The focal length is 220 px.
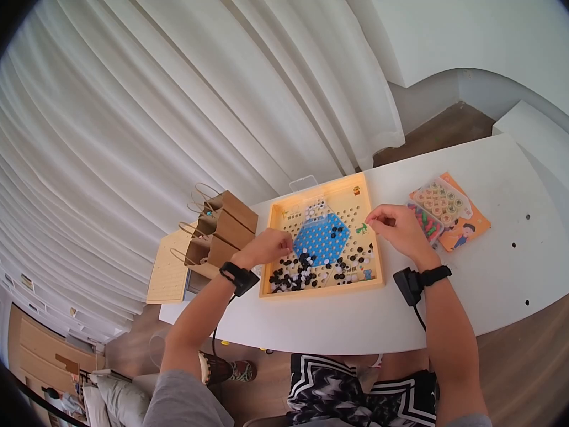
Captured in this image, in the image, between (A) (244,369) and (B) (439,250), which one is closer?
(B) (439,250)

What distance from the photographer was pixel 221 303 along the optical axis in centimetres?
41.4

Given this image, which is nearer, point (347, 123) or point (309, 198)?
point (309, 198)

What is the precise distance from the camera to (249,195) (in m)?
1.121

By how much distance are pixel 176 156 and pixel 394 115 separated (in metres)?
1.091

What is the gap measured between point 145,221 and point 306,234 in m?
0.994

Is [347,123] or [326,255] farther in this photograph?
[347,123]

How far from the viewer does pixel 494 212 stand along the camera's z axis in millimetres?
309

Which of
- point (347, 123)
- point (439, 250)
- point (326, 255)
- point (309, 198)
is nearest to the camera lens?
point (439, 250)

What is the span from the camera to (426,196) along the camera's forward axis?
419mm

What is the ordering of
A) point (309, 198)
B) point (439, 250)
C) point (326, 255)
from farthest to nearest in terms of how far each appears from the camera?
point (309, 198) → point (326, 255) → point (439, 250)

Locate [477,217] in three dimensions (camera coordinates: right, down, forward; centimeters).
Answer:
(41.5, 1.1, 33.3)

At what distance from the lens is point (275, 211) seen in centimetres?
68.4

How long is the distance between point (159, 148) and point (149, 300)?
2.162 feet

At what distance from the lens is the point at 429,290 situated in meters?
0.288

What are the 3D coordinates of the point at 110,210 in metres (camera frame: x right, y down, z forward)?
(-1.006, -0.010, 0.960)

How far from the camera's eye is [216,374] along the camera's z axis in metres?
0.809

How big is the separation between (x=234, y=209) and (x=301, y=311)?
35.4cm

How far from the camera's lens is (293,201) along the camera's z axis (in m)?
0.659

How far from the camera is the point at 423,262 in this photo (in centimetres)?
30.9

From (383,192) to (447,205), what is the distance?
0.202m

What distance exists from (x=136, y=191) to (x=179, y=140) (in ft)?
1.340

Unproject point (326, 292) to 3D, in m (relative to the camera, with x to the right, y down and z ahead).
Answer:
(0.092, 0.179, 0.464)
